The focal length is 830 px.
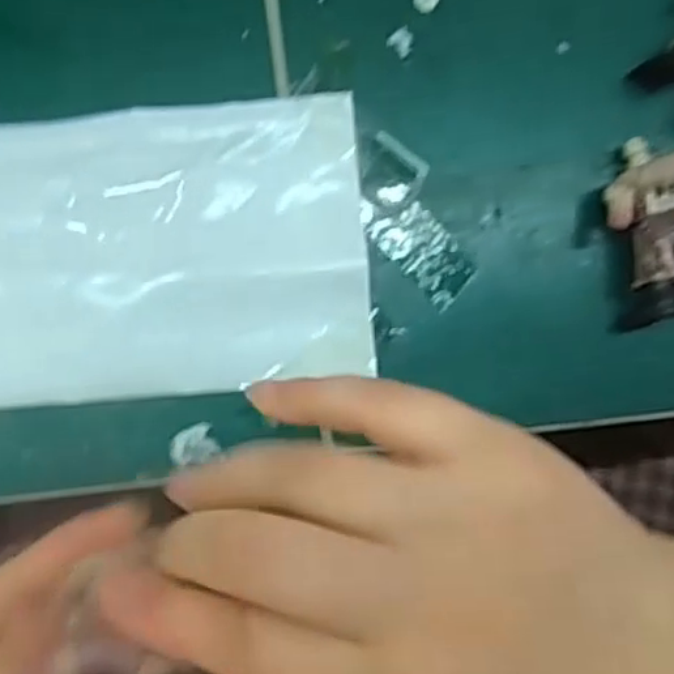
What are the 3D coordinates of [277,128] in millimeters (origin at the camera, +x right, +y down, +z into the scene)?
(-22, -72, 289)

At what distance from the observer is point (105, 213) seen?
0.910 feet

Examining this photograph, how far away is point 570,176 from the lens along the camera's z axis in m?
0.30

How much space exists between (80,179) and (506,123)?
0.15m

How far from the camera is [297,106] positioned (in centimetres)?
29.1

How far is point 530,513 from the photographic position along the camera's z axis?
197 millimetres

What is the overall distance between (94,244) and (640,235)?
7.16 inches

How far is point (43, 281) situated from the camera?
0.899ft

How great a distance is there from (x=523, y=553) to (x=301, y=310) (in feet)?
0.41

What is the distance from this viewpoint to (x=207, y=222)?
28.4cm

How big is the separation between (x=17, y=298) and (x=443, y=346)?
0.483ft

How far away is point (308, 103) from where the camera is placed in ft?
0.96

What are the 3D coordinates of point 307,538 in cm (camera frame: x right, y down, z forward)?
(-0.8, 4.4, 18.0)

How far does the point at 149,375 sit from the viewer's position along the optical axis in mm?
281

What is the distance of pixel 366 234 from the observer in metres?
0.29

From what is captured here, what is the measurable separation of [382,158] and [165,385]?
109 mm

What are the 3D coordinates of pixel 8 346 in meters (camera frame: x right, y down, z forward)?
(-0.114, 0.003, 0.271)
